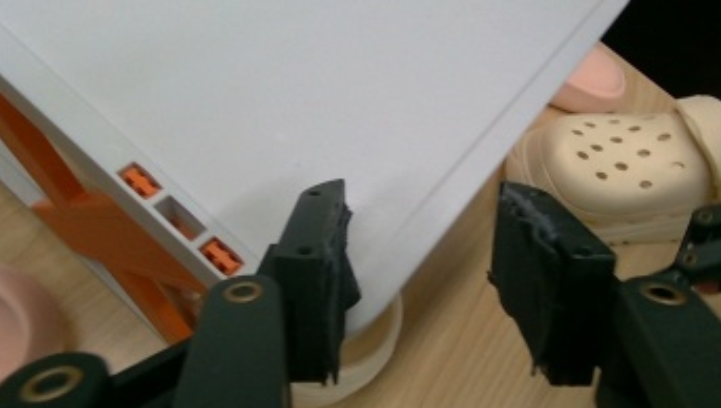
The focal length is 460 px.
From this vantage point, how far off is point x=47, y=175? 0.154 meters
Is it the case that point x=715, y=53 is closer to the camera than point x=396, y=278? nope
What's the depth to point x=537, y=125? 0.414 meters
